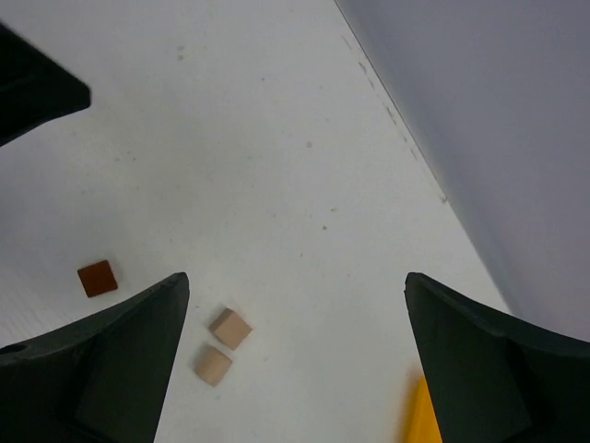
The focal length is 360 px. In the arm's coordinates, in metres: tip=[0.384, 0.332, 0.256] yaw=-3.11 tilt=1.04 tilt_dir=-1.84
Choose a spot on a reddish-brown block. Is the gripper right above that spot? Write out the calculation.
Reddish-brown block: at (97, 277)
Spot straight below the gripper: (190, 264)
Offset right in the picture ≈ -0.087 m
Offset up in the picture ≈ -0.011 m
Picture right, in the arm's axes = (cos(yaw), sin(yaw)) = (cos(-3.11), sin(-3.11)) = (-1.000, -0.032)
Picture up, in the arm's axes = (-sin(yaw), cos(yaw)) = (0.032, -1.000)
Move = offset right × picture right + offset up × picture up = -0.087 × (-1.000, -0.032) + (-0.011) × (0.032, -1.000) = (0.087, 0.014) m
Goal = tip + move = (0.384, 0.332) + (0.087, 0.014) = (0.471, 0.346) m
Length of the move = √(0.087² + 0.014²) = 0.088 m
Lined up (within 0.02 m)? 0.088 ≥ 0.02, so no
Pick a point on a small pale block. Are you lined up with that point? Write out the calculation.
Small pale block: at (230, 328)
Spot straight below the gripper: (190, 264)
Offset right in the picture ≈ 0.038 m
Offset up in the picture ≈ -0.065 m
Picture right, in the arm's axes = (cos(yaw), sin(yaw)) = (cos(-3.11), sin(-3.11)) = (-1.000, -0.032)
Picture up, in the arm's axes = (-sin(yaw), cos(yaw)) = (0.032, -1.000)
Move = offset right × picture right + offset up × picture up = 0.038 × (-1.000, -0.032) + (-0.065) × (0.032, -1.000) = (-0.040, 0.064) m
Goal = tip + move = (0.384, 0.332) + (-0.040, 0.064) = (0.344, 0.396) m
Length of the move = √((-0.040)² + 0.064²) = 0.075 m
Lined up (within 0.02 m)? 0.075 ≥ 0.02, so no
